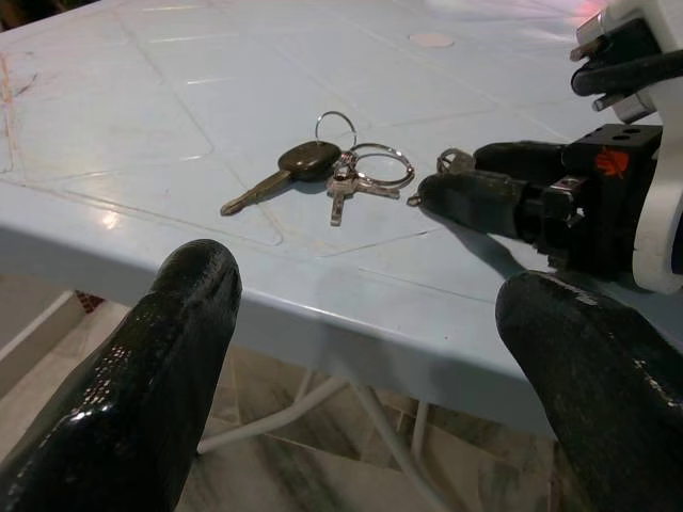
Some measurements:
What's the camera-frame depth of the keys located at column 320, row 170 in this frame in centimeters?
That's 24.6 cm.

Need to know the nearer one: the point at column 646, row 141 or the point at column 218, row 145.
The nearer one is the point at column 646, row 141.

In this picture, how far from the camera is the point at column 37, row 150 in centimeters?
About 26.6 cm.

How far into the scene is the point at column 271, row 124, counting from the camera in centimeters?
30.0 cm.

